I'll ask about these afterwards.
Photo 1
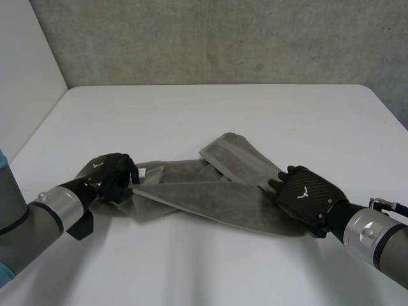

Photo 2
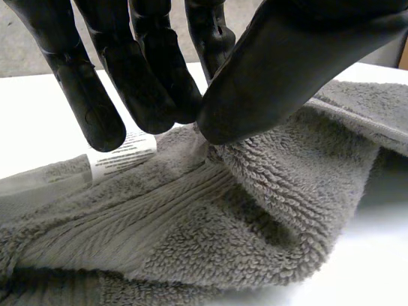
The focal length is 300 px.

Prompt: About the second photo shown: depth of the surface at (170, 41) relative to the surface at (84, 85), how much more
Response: Depth difference is 0.021 m.

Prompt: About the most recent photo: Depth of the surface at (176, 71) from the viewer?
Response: Maybe 0.132 m.

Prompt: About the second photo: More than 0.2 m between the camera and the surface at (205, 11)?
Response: no

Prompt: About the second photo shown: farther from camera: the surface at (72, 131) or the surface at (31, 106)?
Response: It's the surface at (31, 106).

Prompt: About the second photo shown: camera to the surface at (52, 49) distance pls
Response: I'd estimate 0.113 m.

